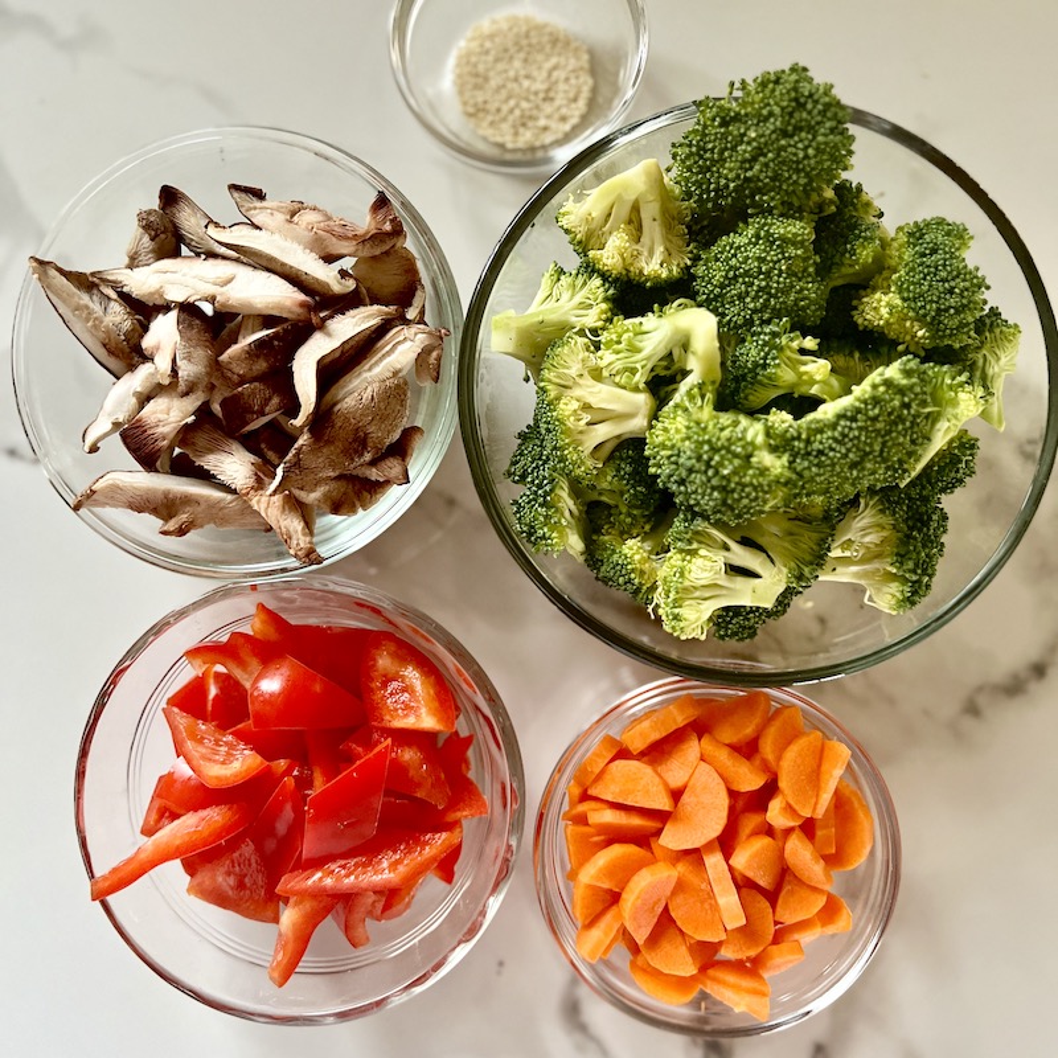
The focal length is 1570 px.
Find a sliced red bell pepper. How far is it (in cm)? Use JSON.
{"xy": [374, 865], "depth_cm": 52.7}
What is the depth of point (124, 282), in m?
0.516
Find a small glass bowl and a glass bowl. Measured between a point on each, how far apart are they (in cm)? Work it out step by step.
Small glass bowl: at (238, 940), depth ≈ 58.6 cm
Glass bowl: at (83, 385), depth ≈ 57.2 cm
Gap in the image plane ≈ 21.3 cm
Depth gap = 58.6 - 57.2 = 1.4 cm
Straight-line distance = √(gap in the image plane² + depth gap²) = √(21.3² + 1.4²) = 21.3 cm
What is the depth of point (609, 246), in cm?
50.2
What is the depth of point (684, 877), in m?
0.552
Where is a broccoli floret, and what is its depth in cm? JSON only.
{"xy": [881, 429], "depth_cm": 47.0}
